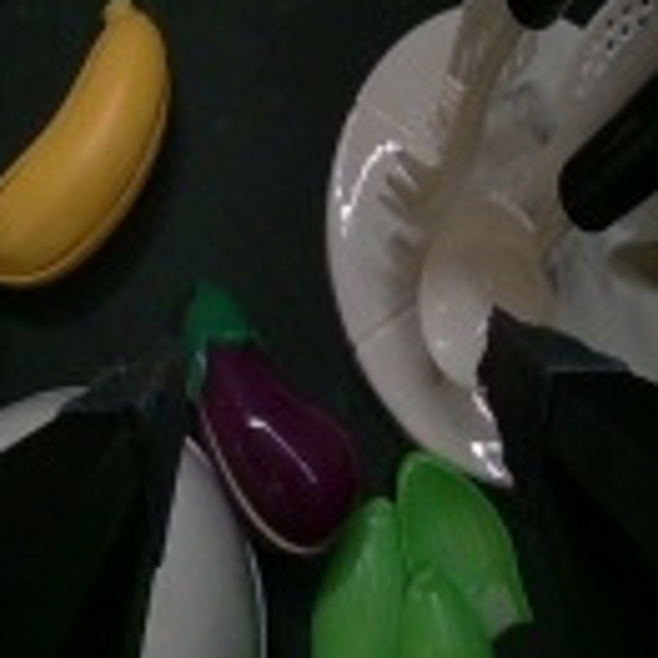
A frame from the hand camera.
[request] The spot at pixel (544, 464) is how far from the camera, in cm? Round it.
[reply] 13
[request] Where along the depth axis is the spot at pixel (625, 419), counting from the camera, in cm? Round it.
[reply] 10
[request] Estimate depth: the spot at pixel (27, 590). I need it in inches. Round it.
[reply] 3
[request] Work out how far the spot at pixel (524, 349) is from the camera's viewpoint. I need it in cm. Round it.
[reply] 13
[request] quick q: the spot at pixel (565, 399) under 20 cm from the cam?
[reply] yep
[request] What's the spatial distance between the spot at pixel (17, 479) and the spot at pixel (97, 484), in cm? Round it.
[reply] 1
